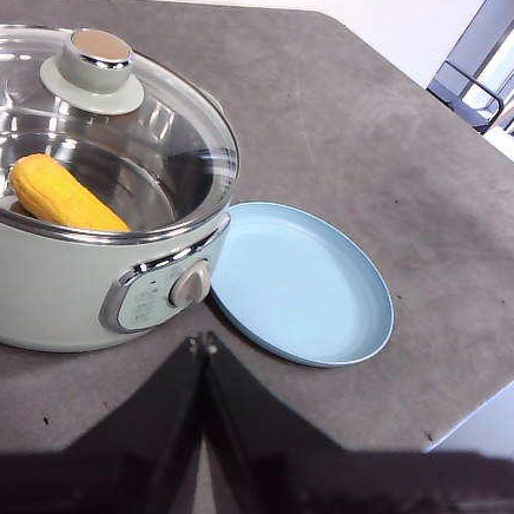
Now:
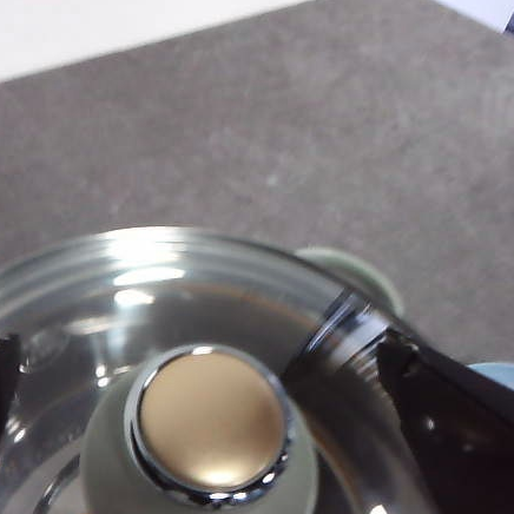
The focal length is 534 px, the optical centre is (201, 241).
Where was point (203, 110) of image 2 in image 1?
[155, 47]
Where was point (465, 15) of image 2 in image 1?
[372, 49]
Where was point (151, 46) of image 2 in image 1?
[129, 1]
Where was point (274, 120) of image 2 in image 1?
[204, 67]
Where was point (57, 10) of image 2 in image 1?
out of view
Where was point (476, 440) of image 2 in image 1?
on the gripper
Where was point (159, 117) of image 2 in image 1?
hidden
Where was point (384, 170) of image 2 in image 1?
[271, 114]
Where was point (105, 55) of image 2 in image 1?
out of view
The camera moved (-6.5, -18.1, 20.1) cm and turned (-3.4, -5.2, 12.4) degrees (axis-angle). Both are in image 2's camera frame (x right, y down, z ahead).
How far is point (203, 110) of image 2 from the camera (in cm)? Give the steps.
Match in image 1: (155, 47)
Lens distortion: small
With the camera's turn undone = (155, 47) rotated by (3.4, 5.2, -12.4) degrees = (158, 22)
Shift in y = 22 - 110 = -88 px
Pixels from centre = 22 - 241 = -219 px
Depth = (focal length * move down - pixels from centre * move ahead) / shift = (534 * (-18.1) - (-219) * 20.1) / (-88) = (-9665.4 - (-4401.9)) / (-88) = -5263.5 / (-88) = 59.8 cm
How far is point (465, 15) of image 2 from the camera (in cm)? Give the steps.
Match in image 1: (372, 49)
Lens distortion: small
With the camera's turn undone = (372, 49) rotated by (3.4, 5.2, -12.4) degrees = (380, -34)
Shift in x = 380 - 465 = -85 px
Pixels from centre = 380 - 201 = 179 px
Depth = (focal length * move right - pixels from centre * move ahead) / shift = (534 * (-6.5) - 179 * 20.1) / (-85) = (-3471 - 3597.9) / (-85) = -7068.9 / (-85) = 83.2 cm
